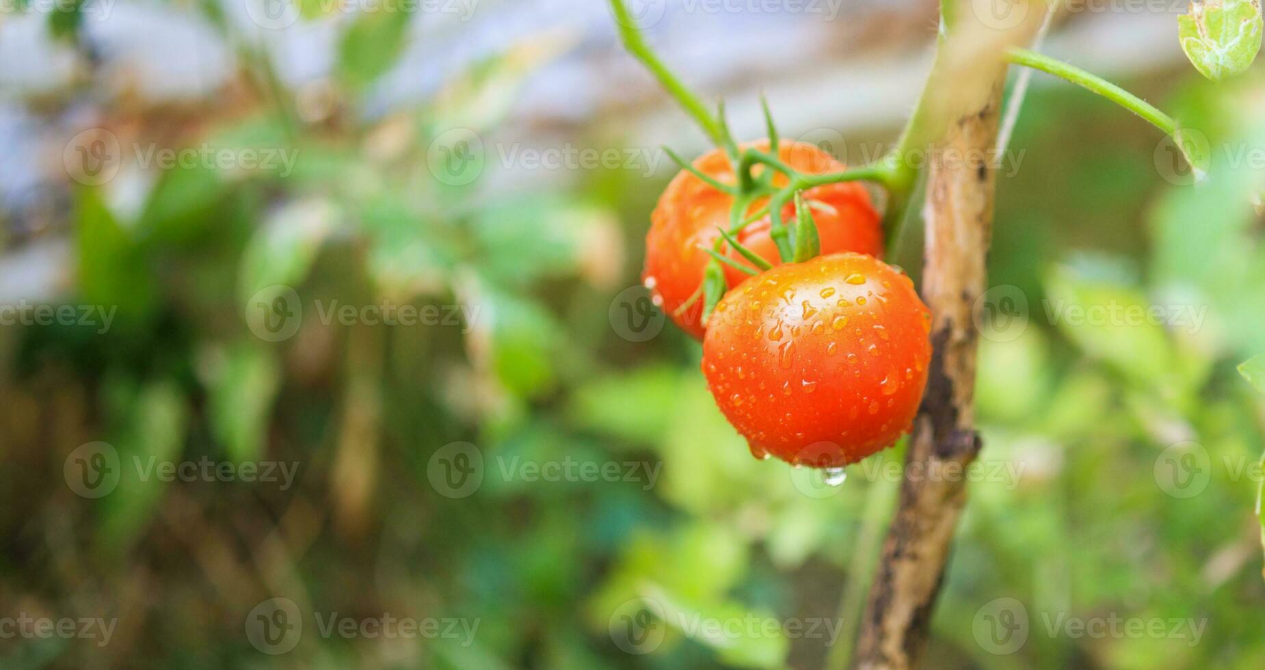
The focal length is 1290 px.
* **object length the orange-red tomato at x=712, y=211:** 6 centimeters
* **distance between the orange-red tomato at x=712, y=211 and the green stem at x=1093, y=86:** 10 centimeters
* **the orange-red tomato at x=712, y=211 z distance from camera:** 34 centimeters
